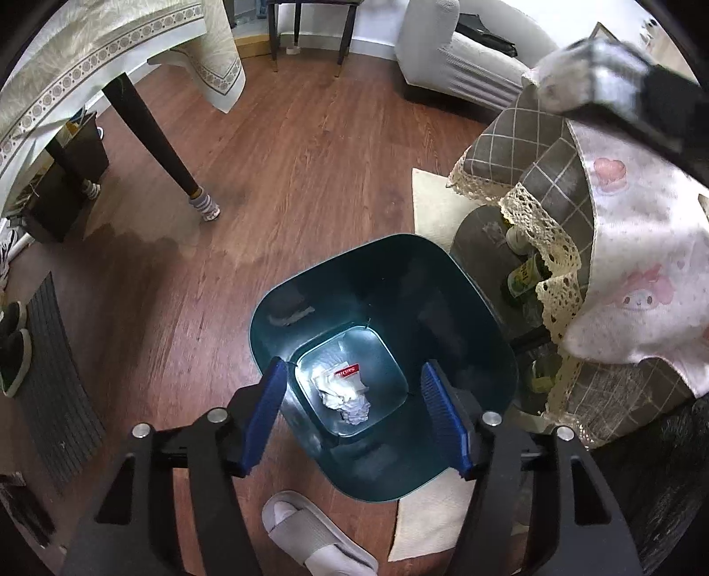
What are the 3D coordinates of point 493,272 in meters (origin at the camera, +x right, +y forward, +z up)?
(0.268, 0.466, 0.040)

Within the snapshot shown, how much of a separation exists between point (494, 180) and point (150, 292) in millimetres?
677

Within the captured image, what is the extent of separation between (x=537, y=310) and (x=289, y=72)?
132.1 cm

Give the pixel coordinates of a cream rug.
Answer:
(432, 527)

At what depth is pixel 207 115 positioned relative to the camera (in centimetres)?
73.1

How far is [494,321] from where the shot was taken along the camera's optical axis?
0.257 m

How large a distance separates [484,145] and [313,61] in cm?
125.4

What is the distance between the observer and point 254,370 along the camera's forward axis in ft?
1.533

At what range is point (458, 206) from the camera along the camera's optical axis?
0.696m

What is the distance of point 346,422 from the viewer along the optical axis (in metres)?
0.432

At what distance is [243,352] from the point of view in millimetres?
477

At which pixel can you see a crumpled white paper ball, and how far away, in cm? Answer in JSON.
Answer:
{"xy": [344, 392], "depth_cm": 45.3}

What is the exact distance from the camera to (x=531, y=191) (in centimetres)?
20.1

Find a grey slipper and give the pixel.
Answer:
(310, 532)

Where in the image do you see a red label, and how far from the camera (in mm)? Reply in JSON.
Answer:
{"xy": [347, 370], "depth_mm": 455}

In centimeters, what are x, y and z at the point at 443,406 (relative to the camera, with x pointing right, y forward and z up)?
(3.1, 8.4, -3.8)

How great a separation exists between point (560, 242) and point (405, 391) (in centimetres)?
38.0

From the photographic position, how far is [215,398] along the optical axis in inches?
17.06

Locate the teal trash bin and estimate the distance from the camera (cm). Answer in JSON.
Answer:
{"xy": [470, 301], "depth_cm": 28.0}

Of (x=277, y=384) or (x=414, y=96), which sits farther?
(x=414, y=96)

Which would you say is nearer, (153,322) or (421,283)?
(421,283)

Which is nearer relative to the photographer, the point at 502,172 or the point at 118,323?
the point at 502,172

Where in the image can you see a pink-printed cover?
(638, 248)
